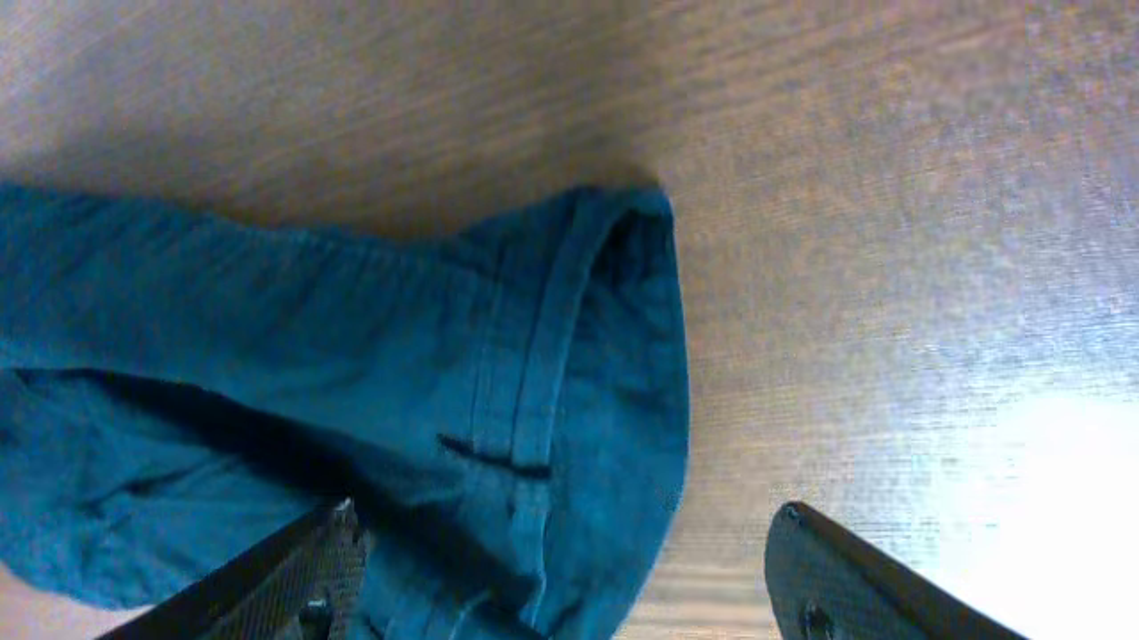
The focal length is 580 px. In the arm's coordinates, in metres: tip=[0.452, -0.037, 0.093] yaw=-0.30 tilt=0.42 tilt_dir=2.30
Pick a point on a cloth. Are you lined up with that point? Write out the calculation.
Cloth: pixel (255, 372)
Spot straight below the gripper: (676, 366)
Gap right in the image ~ -0.141 m
Gap up in the image ~ -0.008 m
Image right, in the arm's axes = (cos(yaw), sin(yaw)) = (cos(-0.30), sin(-0.30)) = (0.955, -0.296)
Image up, in the arm's axes = (-sin(yaw), cos(yaw)) = (0.296, 0.955)
Move = gap right * image right + gap up * image up = -0.141 * (0.955, -0.296) + (-0.008) * (0.296, 0.955) = (-0.137, 0.034) m
Target = tip + move = (0.452, -0.037) + (-0.137, 0.034) = (0.315, -0.003) m
Distance to move = sqrt((-0.137)**2 + 0.034**2) = 0.141 m
Lined up (within 0.02 m)? 0.141 >= 0.02, so no
